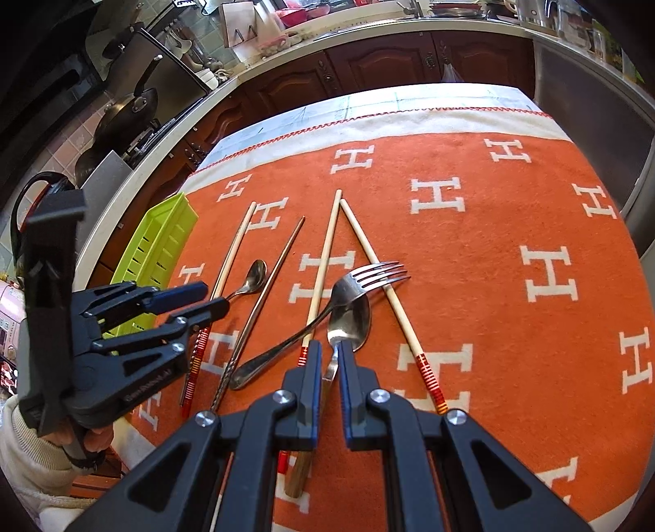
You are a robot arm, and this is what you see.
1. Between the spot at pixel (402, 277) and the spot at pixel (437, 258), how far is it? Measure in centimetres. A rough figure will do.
Estimated: 3 centimetres.
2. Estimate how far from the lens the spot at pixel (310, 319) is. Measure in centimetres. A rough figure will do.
Roughly 18 centimetres.
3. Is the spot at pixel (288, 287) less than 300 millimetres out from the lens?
yes
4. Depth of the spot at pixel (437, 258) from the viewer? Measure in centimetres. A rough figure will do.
About 16 centimetres from the camera.
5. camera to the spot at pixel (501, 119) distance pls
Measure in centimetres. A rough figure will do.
21 centimetres, roughly.
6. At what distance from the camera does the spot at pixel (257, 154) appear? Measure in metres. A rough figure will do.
Around 0.35 metres.
